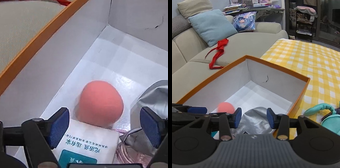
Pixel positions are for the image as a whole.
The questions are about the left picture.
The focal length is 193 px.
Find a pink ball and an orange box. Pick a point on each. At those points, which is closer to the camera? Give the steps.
Pink ball: pixel (101, 106), depth: about 19.8 cm
Orange box: pixel (32, 48), depth: about 14.8 cm
Depths: 14.8 < 19.8
Closer to the camera: orange box
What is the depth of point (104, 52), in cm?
29.5
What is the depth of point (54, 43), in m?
0.182
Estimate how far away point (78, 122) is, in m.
0.210
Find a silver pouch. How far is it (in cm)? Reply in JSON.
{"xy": [165, 99], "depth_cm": 23.0}
